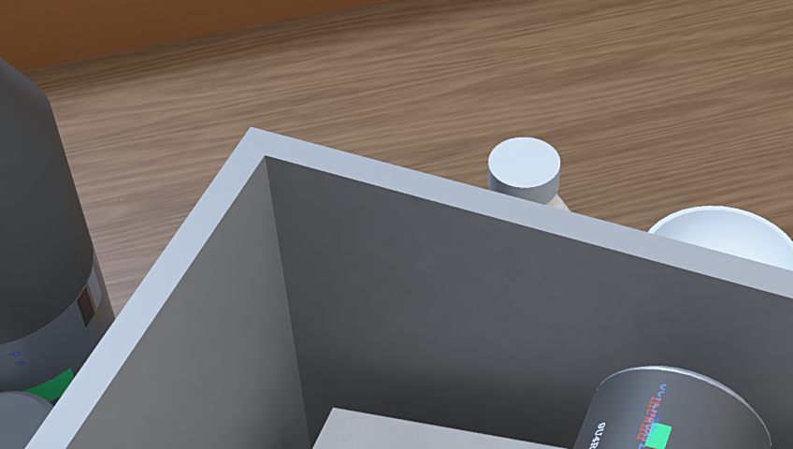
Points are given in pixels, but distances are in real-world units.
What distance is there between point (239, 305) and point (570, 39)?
1.424 feet

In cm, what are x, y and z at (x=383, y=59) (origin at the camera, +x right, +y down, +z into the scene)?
(-0.8, -10.9, 92.0)

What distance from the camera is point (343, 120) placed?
881 mm

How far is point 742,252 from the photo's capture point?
0.785 m

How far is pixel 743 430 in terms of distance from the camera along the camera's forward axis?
18.91 inches

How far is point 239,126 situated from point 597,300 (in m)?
0.405

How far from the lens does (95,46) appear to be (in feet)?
3.048

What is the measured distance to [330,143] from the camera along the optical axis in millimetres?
867

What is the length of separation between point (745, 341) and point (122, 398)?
226mm

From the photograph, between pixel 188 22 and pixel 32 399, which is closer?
pixel 32 399

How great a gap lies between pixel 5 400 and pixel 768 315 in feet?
1.010

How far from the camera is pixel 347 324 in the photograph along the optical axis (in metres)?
0.605

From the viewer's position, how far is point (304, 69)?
3.006ft

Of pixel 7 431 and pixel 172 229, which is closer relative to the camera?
pixel 7 431

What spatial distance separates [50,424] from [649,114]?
511 millimetres

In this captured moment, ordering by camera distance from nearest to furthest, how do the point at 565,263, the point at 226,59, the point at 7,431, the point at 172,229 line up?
1. the point at 565,263
2. the point at 7,431
3. the point at 172,229
4. the point at 226,59

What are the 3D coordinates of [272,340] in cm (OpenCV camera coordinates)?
(-5.4, 5.0, 60.6)

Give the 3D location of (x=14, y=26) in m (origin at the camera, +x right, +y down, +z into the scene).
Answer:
(-0.247, -0.128, 0.902)

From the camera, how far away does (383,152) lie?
2.820 ft

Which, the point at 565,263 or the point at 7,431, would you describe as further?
the point at 7,431

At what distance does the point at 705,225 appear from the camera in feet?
2.594

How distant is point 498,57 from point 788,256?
24.6cm

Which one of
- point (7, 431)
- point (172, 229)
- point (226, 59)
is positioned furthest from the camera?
point (226, 59)
